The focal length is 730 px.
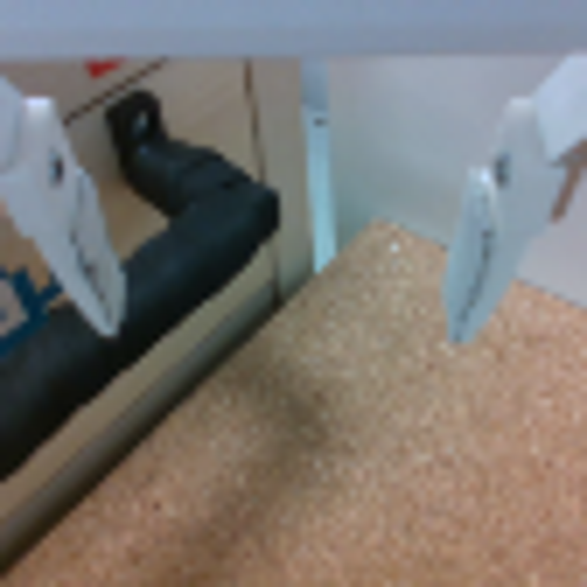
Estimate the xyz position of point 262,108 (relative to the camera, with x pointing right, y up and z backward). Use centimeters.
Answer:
(-2.0, 9.5, -37.4)

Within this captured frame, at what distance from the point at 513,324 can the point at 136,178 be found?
0.236 meters

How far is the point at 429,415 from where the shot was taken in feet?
1.284

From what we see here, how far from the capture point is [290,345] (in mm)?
427

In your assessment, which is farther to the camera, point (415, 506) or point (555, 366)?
point (555, 366)

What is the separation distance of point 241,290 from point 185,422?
3.33 inches

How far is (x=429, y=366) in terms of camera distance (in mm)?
412

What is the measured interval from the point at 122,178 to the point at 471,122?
196 mm

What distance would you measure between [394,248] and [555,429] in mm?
153

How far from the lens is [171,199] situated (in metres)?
0.298

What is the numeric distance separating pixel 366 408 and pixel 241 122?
0.165 metres

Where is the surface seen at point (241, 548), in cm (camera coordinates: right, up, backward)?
(-2.8, -12.0, -35.0)

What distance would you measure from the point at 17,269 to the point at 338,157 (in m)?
0.243

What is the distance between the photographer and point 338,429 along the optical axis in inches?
15.33

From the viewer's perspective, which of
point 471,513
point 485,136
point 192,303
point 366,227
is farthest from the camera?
point 366,227

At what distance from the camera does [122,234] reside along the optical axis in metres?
0.335

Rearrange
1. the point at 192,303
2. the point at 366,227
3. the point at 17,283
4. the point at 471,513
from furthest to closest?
the point at 366,227 → the point at 471,513 → the point at 17,283 → the point at 192,303

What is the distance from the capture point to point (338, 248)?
533 mm

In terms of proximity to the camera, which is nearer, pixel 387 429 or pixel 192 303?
pixel 192 303

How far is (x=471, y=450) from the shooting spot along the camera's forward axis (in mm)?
376

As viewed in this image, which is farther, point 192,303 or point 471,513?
point 471,513

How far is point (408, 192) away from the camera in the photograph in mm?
461

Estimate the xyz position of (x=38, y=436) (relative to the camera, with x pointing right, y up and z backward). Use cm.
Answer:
(-8.5, -4.6, -24.0)
